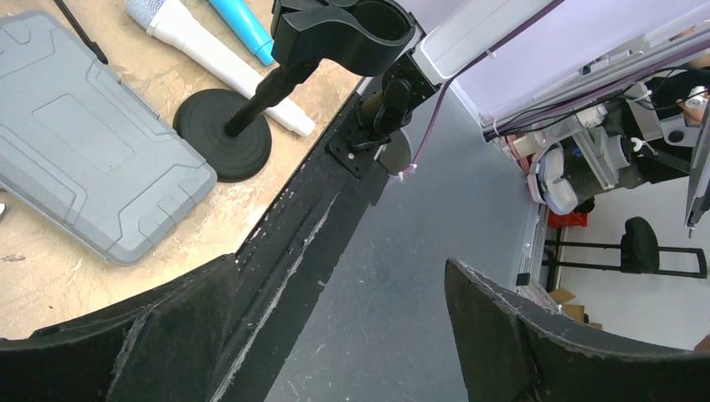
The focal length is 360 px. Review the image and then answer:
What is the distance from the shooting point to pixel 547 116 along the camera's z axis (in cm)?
71.7

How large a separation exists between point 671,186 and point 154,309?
3.140 metres

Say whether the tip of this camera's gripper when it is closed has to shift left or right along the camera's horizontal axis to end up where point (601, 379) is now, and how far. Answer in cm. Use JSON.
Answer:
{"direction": "right", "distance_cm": 4.4}

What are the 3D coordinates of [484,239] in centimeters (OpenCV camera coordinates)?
(24.3, 6.9, 70.4)

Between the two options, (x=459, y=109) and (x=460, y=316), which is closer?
(x=460, y=316)

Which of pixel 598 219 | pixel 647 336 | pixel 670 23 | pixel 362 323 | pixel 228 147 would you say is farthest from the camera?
pixel 598 219

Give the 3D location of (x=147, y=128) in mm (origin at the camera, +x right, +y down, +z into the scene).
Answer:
(-189, -67, 317)

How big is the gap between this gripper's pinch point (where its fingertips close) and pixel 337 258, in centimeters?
32.6

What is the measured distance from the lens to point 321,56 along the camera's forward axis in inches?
10.30

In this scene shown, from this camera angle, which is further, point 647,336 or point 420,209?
point 647,336

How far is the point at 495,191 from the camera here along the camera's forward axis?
770 millimetres

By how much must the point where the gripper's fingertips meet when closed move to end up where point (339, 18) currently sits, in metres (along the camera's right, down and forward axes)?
(-0.006, -0.144, 0.082)

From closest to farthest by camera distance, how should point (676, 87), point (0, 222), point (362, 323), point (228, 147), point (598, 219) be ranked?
point (0, 222)
point (228, 147)
point (362, 323)
point (676, 87)
point (598, 219)

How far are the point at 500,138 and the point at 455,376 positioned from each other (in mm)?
524

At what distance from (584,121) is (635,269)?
5.656 feet

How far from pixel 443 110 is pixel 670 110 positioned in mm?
425

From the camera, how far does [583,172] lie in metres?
1.292

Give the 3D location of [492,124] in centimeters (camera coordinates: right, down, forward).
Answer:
(29.3, -17.6, 79.4)

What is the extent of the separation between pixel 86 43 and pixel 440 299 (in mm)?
548

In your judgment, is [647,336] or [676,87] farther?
[647,336]

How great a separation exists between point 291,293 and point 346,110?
28.1 centimetres

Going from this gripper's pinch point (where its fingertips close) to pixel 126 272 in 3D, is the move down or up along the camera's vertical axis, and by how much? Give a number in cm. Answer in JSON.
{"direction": "down", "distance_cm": 3.8}

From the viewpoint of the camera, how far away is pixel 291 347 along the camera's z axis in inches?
15.83

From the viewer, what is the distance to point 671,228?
222.5 cm

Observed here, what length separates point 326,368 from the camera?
42.4 cm

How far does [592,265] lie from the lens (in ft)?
7.228

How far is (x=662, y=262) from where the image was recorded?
205.6 cm
